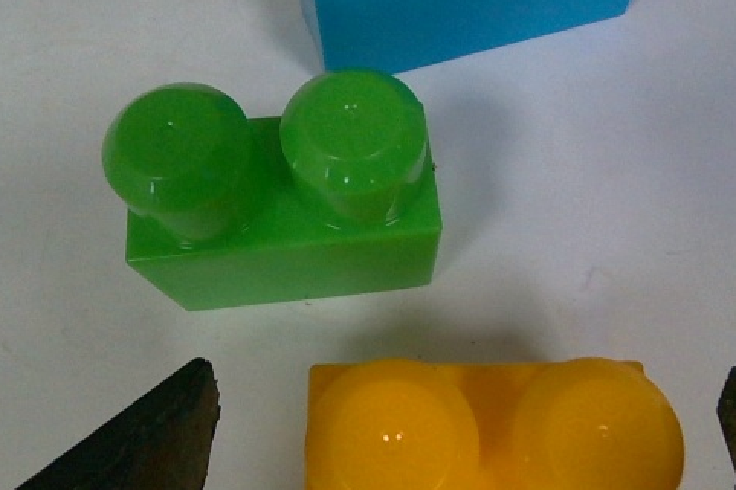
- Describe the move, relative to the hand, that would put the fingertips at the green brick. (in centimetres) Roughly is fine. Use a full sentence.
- Along the gripper's own axes, the green brick is offset from the fingertips by 3cm left, 2cm up and 3cm forward.
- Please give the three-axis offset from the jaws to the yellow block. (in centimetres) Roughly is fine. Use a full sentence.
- From the current fingertip position, the yellow block is reached by moving 0cm right, 1cm down and 1cm back.
